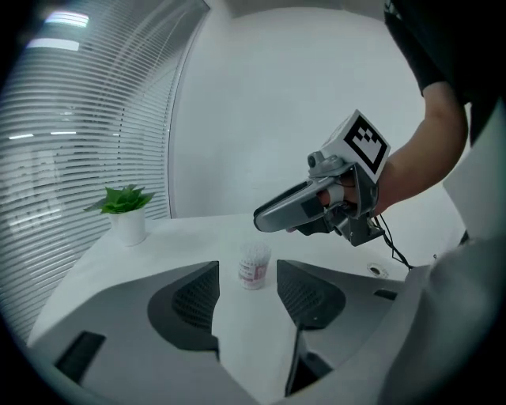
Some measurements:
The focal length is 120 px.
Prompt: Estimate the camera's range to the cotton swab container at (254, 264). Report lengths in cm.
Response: 15.6 cm

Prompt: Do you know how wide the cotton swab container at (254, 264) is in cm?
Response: 4.3 cm

